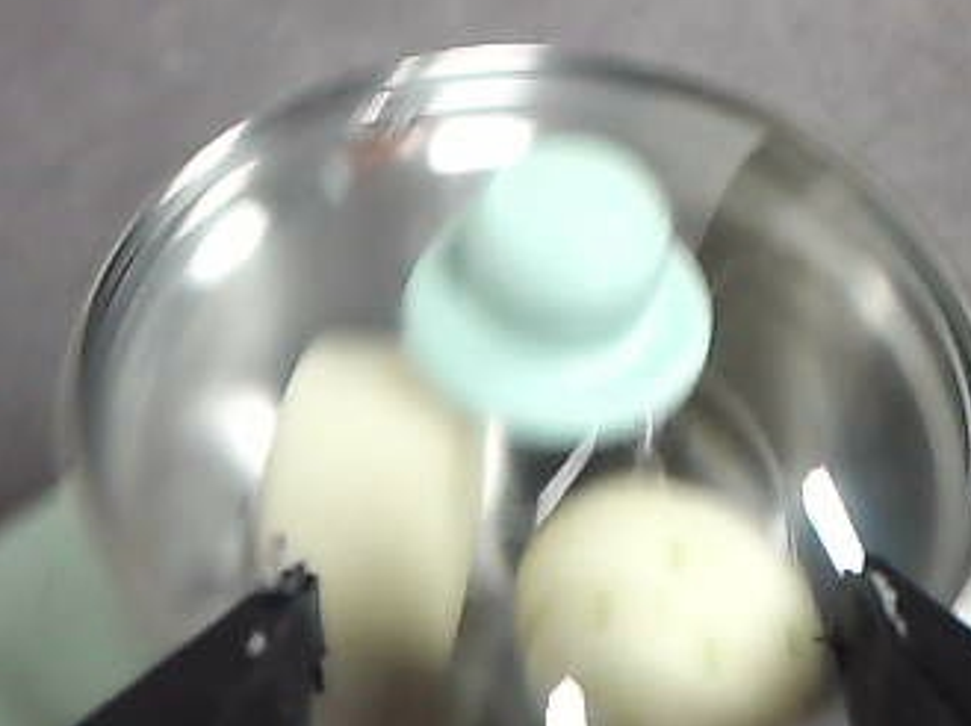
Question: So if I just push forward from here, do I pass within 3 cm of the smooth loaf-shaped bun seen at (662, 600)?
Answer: nope

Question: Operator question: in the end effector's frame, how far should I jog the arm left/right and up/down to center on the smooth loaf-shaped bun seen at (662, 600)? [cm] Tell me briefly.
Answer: Go 1.4 cm to the right and 6.1 cm down.

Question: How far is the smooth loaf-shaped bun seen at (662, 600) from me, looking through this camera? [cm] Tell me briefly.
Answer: 23.2 cm.

